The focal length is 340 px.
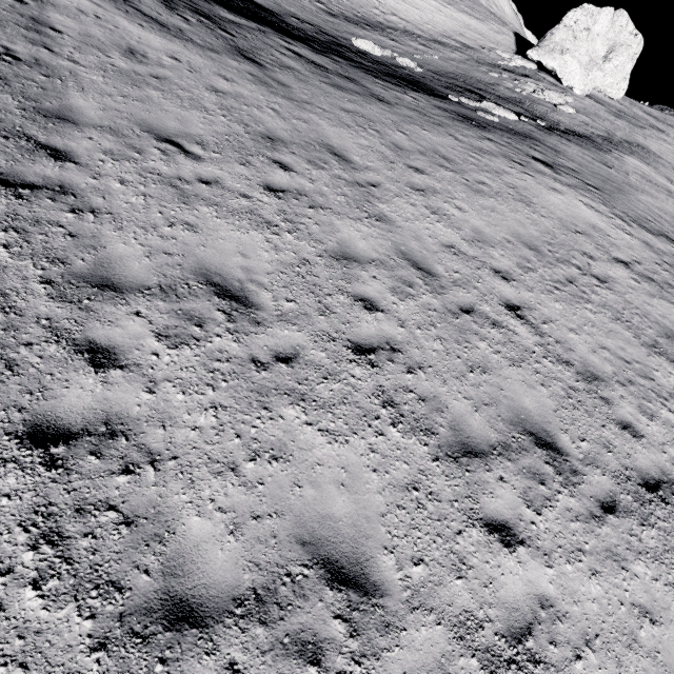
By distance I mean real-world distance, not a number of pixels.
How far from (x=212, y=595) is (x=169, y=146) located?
765 cm

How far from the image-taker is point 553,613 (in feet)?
14.4

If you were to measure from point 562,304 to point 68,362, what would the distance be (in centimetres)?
989

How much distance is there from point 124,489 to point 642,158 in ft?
109

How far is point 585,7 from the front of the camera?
102 feet

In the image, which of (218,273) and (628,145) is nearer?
(218,273)

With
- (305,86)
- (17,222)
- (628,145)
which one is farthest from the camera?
(628,145)

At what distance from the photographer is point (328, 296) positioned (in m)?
6.04

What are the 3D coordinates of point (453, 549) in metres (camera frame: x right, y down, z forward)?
(1.51, 2.76, 4.38)

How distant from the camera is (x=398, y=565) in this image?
406cm

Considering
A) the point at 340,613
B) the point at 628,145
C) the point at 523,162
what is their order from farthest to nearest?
the point at 628,145, the point at 523,162, the point at 340,613

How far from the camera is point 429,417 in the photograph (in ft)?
17.6

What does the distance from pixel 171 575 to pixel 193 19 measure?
1620cm

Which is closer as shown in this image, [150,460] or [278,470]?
[150,460]

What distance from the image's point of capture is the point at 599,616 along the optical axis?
180 inches

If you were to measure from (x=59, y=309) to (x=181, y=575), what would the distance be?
353 cm

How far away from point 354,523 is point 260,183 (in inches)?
260

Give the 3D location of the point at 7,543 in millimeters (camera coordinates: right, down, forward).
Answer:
(-2962, 1863, 3033)

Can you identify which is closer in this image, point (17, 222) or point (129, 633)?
point (129, 633)

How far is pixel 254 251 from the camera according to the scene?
604cm

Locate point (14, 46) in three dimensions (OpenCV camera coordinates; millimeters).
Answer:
(-6675, -6000, 6969)

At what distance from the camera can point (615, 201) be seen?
13.7 m

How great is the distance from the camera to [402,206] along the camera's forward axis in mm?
8523
